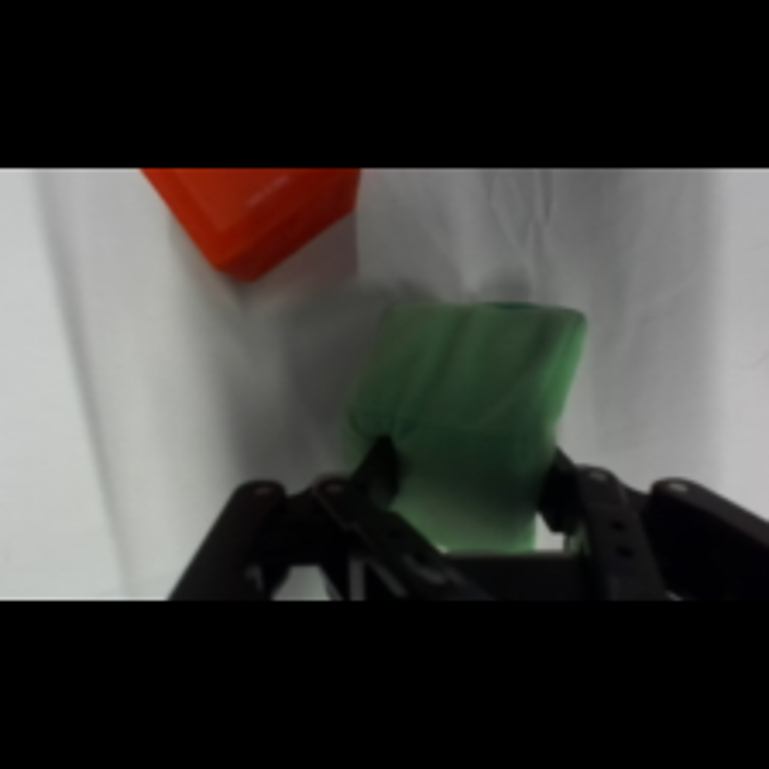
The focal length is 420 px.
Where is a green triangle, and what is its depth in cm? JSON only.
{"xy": [472, 386], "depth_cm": 13.1}
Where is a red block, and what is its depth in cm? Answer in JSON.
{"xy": [255, 214], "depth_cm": 11.9}
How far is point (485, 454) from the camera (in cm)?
12.6
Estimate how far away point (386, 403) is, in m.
0.138
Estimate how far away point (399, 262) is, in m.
0.174
